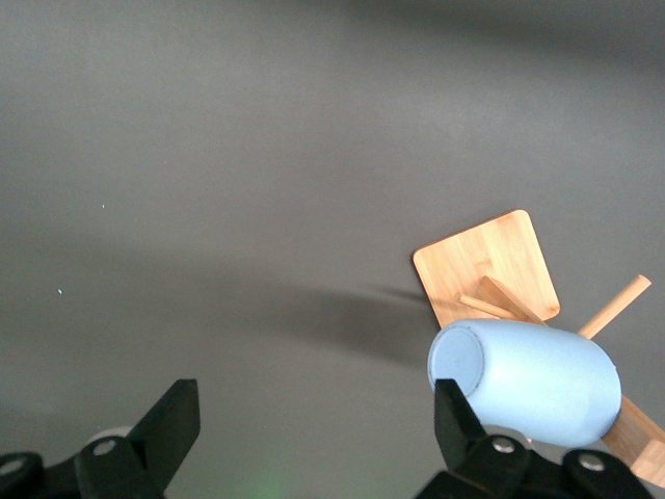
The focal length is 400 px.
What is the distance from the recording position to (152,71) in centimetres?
52.4

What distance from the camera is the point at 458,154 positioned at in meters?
0.520

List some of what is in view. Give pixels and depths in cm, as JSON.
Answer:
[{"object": "cup", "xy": [531, 378], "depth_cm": 22.5}]

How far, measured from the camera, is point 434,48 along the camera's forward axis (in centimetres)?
49.8

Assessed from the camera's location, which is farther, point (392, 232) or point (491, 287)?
point (392, 232)

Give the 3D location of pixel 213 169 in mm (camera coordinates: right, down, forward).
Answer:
(-165, -110, 544)

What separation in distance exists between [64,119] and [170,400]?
22.31 inches

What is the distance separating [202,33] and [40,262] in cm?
40.3

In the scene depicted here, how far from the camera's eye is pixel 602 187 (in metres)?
0.518

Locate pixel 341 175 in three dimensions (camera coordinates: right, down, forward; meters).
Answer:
(0.008, -0.101, 0.535)

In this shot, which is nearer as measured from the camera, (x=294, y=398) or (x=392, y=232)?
(x=392, y=232)

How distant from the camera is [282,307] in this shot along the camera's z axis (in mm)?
576

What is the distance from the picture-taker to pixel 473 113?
50.9 centimetres

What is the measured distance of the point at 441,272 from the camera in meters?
0.540

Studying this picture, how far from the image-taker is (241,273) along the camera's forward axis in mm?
570

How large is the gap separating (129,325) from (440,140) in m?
0.516

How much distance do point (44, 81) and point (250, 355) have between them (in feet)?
1.538
